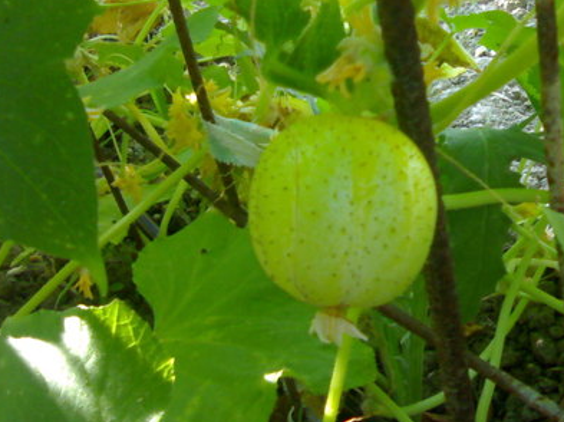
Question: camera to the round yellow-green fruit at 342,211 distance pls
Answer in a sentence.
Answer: The camera's distance to the round yellow-green fruit at 342,211 comes out to 17.7 inches.

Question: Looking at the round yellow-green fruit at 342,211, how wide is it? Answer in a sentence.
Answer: The round yellow-green fruit at 342,211 has a width of 2.5 inches.

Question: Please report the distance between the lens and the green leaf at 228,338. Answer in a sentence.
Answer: The green leaf at 228,338 is at a depth of 25.0 inches.

